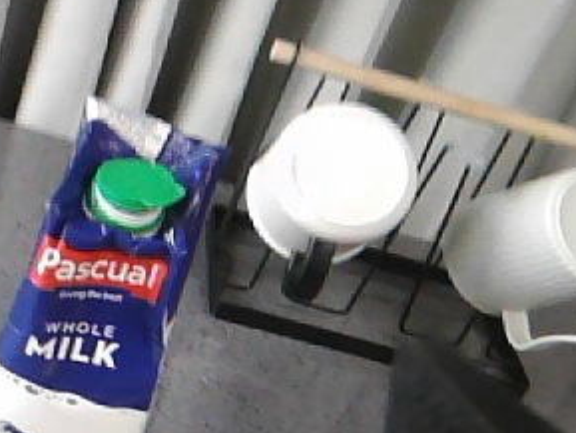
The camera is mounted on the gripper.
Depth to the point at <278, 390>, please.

The depth of the point at <278, 390> is 61.8 cm.

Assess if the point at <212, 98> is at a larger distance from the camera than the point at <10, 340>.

Yes

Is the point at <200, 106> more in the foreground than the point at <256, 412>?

No

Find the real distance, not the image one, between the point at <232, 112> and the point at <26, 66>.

The point at <232, 112> and the point at <26, 66> sit about 17.6 cm from each other.

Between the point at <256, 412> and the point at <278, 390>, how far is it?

The distance of the point at <278, 390> from the point at <256, 412> is about 3.0 cm.

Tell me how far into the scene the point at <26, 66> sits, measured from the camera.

From the viewpoint of this photo, the point at <26, 66> is 79.2 cm away.

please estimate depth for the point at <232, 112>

Along the camera's viewing axis, the point at <232, 112> is 79.7 cm out.

